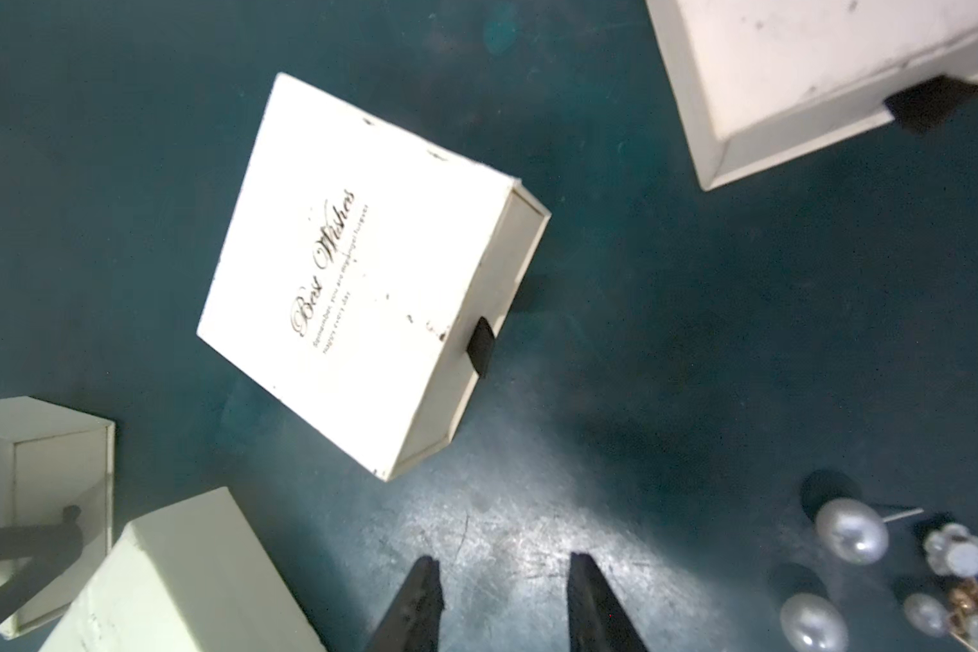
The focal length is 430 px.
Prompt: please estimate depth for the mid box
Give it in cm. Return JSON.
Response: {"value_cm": 11}

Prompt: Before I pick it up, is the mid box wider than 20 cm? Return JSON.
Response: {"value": false}

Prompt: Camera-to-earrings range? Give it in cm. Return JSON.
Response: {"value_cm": 10}

